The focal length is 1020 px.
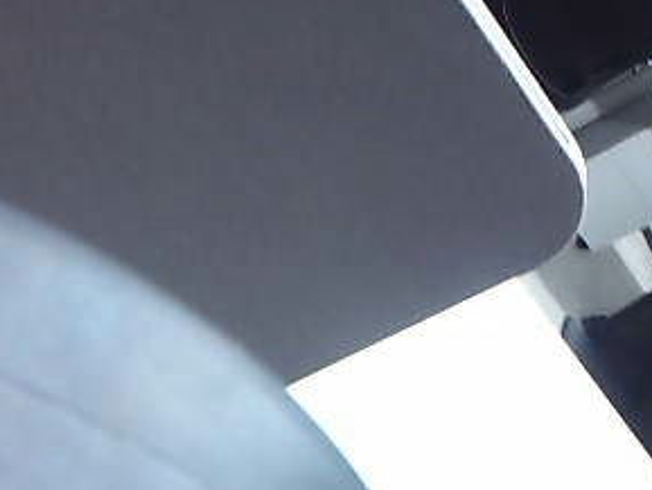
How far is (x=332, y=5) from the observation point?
34.2cm

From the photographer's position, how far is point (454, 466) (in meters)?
0.92

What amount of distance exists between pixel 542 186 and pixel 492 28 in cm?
6.0

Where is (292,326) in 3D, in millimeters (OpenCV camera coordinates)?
(-13, 32, 419)

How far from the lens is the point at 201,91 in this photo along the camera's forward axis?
37.0 centimetres

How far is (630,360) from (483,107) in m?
1.63

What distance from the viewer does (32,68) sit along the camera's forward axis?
1.247 ft

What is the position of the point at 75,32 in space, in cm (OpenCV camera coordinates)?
(-8.6, -7.4, 36.9)

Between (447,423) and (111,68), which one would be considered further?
(447,423)

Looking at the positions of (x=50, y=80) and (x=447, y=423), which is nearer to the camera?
(x=50, y=80)

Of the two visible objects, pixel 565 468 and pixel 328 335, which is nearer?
pixel 328 335

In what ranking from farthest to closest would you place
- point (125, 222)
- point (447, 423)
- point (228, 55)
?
point (447, 423)
point (125, 222)
point (228, 55)

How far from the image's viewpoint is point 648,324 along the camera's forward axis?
1857 mm

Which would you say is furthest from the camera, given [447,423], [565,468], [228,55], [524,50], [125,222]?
[524,50]

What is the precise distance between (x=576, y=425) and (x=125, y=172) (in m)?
0.91

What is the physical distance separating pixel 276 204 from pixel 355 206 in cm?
3.0

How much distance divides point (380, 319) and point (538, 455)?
0.72 meters

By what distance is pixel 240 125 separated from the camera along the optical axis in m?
0.37

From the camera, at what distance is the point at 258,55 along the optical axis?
1.175 feet

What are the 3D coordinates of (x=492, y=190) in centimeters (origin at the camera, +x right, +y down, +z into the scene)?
(6.0, -1.9, 36.6)

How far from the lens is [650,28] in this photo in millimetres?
2788

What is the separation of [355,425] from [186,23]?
0.52 m

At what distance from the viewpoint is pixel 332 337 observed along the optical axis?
1.372ft
